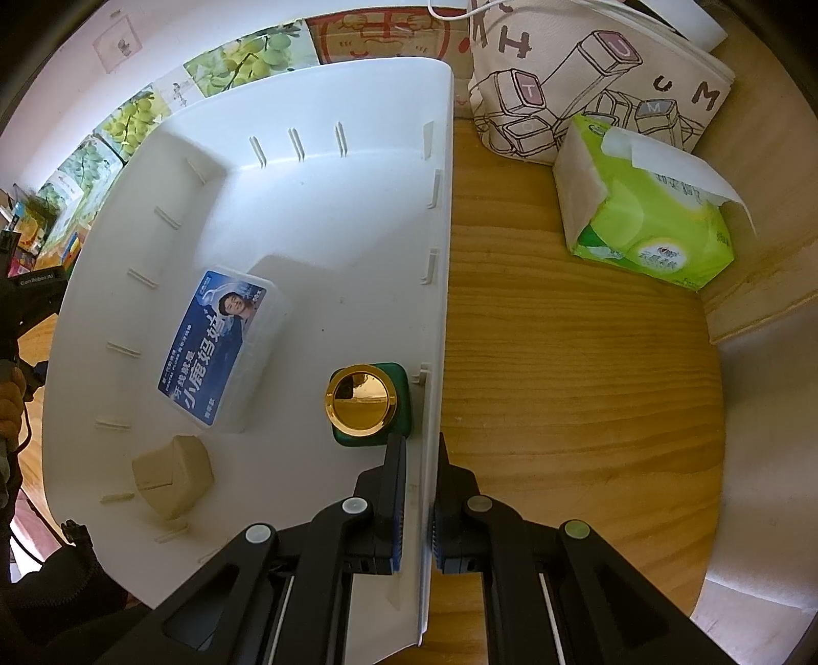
Would you say the gold cap is wider than 0.6 inches? Reply YES or NO.
Answer: YES
Checking: how far is the gold cap from my camera right now?
Answer: ~5.4 inches
How far apart, point to point, are the white plastic bin @ (333, 204) and the blue label @ (220, 348)?
Answer: ~5.0 inches
